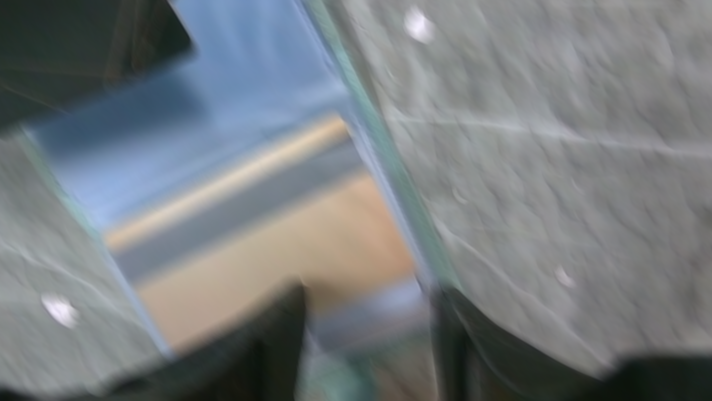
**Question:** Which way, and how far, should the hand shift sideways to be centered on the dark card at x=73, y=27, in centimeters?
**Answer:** left by 6.1 cm

